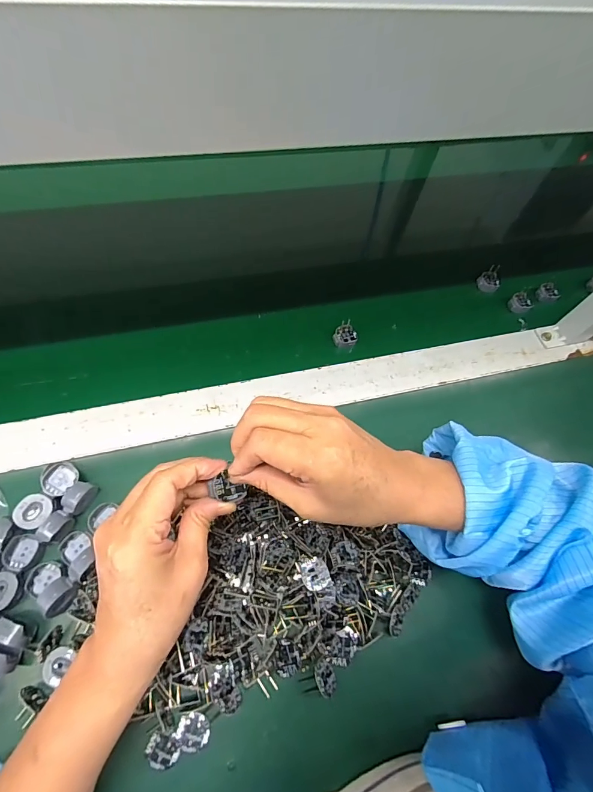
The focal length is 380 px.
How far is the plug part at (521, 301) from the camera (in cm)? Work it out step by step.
Edge pixels: (508, 309), (530, 297)
Physical size ≈ 3.3 cm
Size in the image = sqrt((530 - 508)^2 + (309 - 297)^2) = 25 px
Depth = focal length * physical size / size in the image = 380 * 3.3 / 25 = 50.2 cm
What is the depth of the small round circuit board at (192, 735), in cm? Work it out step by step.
Edge pixels: (193, 711), (193, 753)
Physical size ≈ 3.1 cm
Size in the image = 753 - 711 = 42 px
Depth = focal length * physical size / size in the image = 380 * 3.1 / 42 = 28.0 cm
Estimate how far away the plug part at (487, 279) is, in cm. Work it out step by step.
Edge pixels: (492, 265), (492, 293)
Physical size ≈ 3.8 cm
Size in the image = 293 - 265 = 28 px
Depth = focal length * physical size / size in the image = 380 * 3.8 / 28 = 51.6 cm
